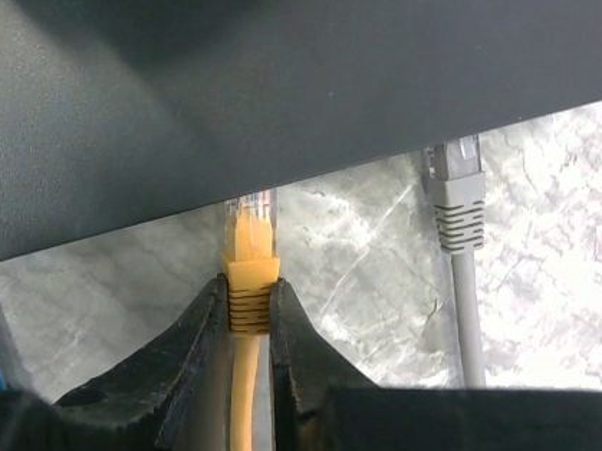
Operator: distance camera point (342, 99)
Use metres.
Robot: 0.126m
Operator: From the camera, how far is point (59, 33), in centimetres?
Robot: 10.4cm
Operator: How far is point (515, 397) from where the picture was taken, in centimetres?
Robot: 3.5cm
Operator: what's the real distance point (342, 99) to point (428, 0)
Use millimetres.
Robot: 30mm
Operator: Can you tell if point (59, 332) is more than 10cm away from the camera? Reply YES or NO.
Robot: YES
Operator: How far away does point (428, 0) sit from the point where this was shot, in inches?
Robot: 5.1in
